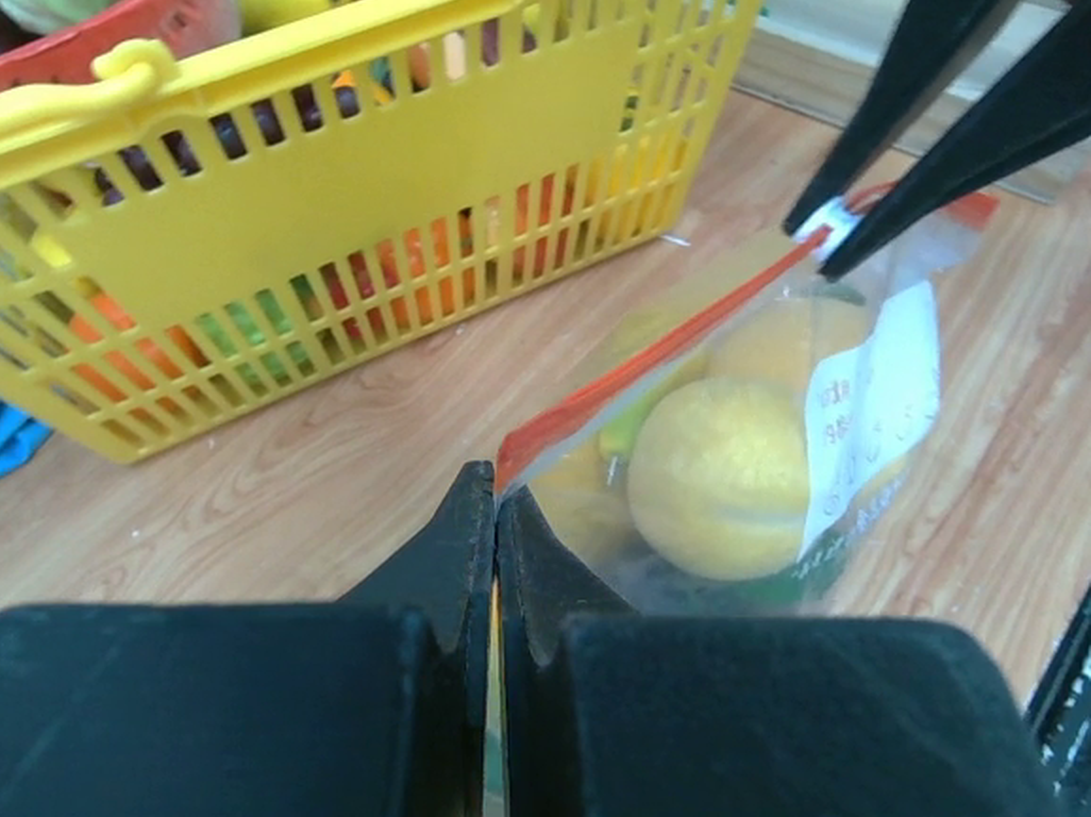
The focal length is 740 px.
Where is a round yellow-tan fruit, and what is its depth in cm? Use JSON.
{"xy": [720, 474], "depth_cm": 19.9}
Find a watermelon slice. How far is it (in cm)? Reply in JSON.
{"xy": [191, 10], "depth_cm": 37.6}
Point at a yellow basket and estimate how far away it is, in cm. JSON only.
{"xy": [253, 274], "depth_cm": 33.8}
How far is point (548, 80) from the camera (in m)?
0.32
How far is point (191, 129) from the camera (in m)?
0.26
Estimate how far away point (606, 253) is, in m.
0.47
